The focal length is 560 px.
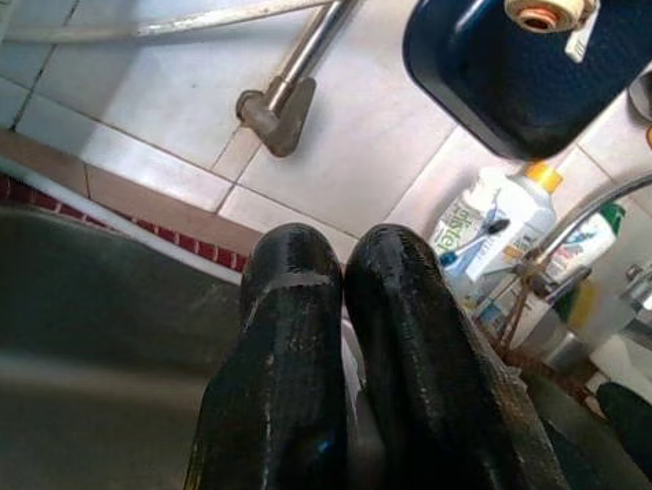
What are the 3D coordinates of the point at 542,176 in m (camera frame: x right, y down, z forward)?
(0.249, -0.079, 0.643)

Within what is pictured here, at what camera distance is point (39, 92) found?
0.399 meters

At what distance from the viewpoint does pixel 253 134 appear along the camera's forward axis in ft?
1.639

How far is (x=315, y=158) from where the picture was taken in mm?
546

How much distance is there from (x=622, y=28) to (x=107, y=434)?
60.1 centimetres

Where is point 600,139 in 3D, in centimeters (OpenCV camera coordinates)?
(35.0, -13.5, 71.0)

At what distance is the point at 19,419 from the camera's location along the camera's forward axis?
15.72 inches

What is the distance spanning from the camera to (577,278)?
73.9 centimetres

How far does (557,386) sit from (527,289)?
0.185 m

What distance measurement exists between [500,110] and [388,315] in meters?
0.538

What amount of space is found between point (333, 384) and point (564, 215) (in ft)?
2.553

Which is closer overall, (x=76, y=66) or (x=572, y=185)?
(x=76, y=66)

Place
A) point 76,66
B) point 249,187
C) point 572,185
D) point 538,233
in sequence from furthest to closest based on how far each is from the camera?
point 572,185, point 538,233, point 249,187, point 76,66

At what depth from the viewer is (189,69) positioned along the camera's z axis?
43.8cm

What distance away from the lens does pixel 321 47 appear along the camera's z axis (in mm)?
478

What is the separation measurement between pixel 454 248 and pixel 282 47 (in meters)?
0.262

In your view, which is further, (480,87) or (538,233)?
(538,233)

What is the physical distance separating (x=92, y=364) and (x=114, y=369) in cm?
2.0

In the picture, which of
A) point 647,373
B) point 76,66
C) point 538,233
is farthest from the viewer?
point 647,373

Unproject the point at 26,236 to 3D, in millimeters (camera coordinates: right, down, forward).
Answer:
(-200, -6, 362)

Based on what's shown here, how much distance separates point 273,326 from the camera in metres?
0.072

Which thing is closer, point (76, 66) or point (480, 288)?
point (76, 66)

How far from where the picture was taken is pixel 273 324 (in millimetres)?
72
